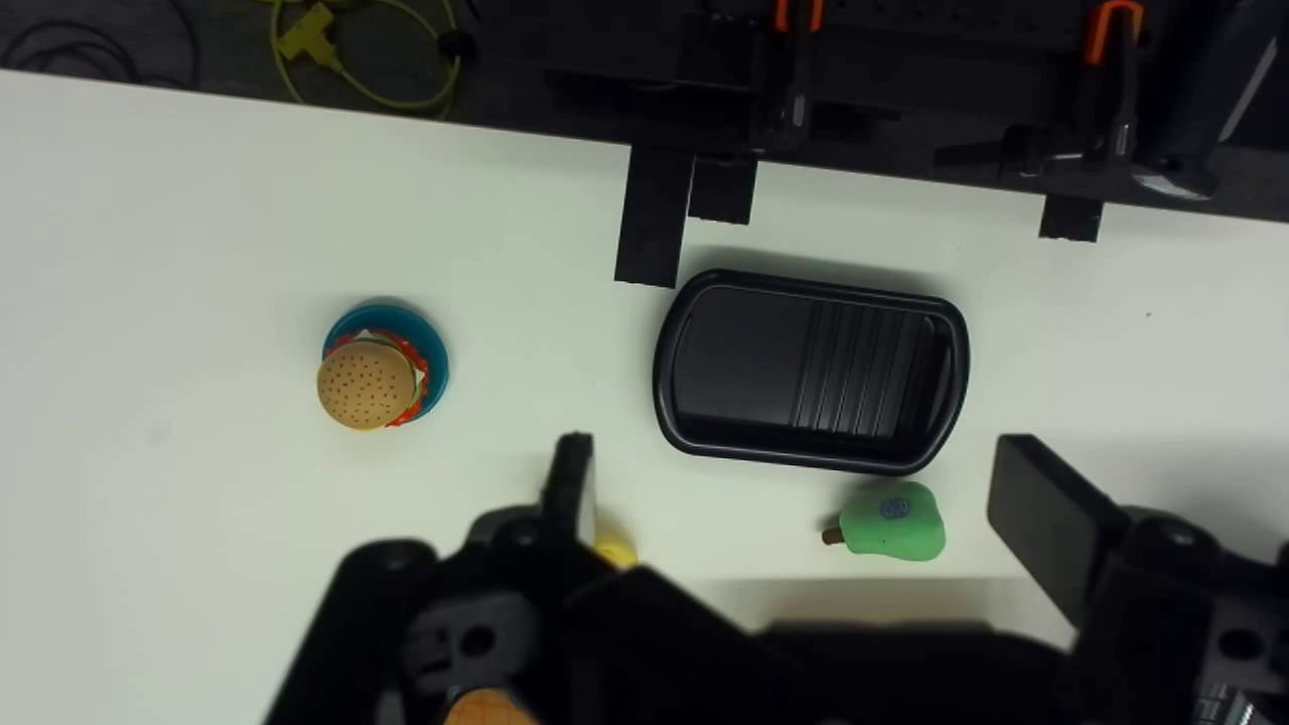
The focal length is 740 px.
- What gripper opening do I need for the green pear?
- 8.4 centimetres.
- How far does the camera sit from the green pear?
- 60.7 centimetres.
